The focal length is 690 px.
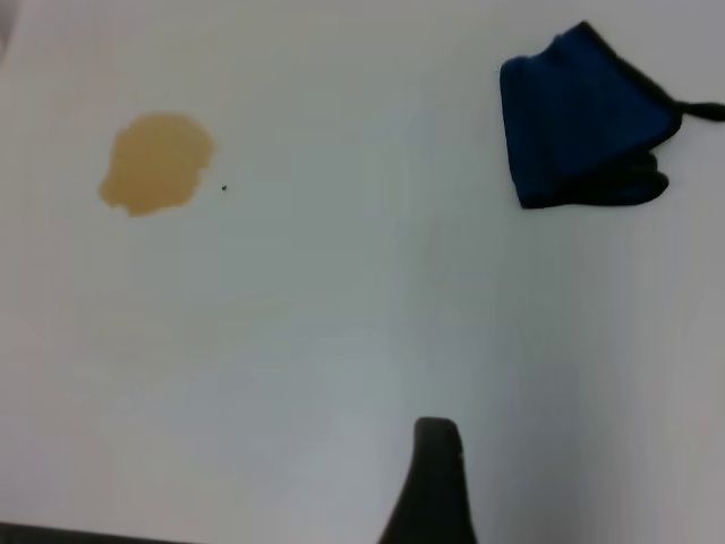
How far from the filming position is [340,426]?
0.457 metres

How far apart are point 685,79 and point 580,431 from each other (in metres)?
0.272

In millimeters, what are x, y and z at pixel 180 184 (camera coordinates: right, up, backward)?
(-132, 71, -520)

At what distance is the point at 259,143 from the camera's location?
525 millimetres

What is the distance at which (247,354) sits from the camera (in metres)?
0.477

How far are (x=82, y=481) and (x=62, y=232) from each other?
0.592 ft

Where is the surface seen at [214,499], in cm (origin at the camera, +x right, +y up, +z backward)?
(-9.2, -14.4, -45.1)

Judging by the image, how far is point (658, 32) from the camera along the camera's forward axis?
1.725ft

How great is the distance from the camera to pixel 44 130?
0.543 m

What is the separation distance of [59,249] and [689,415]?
0.448m

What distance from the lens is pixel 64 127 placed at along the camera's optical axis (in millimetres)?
542

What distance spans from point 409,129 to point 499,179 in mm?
77

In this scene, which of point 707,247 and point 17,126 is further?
point 17,126

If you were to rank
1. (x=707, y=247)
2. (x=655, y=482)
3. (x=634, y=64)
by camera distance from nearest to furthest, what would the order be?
(x=655, y=482) < (x=707, y=247) < (x=634, y=64)

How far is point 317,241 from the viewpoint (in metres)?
0.497

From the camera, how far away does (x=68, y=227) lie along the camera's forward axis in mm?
517

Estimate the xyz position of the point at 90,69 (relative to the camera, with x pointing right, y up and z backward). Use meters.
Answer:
(-0.213, 0.167, -0.557)

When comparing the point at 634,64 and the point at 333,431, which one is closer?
the point at 333,431

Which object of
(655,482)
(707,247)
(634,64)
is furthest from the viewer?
(634,64)

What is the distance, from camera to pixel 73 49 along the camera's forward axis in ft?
1.850

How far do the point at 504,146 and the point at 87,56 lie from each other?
340 millimetres

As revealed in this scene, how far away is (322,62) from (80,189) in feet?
0.685
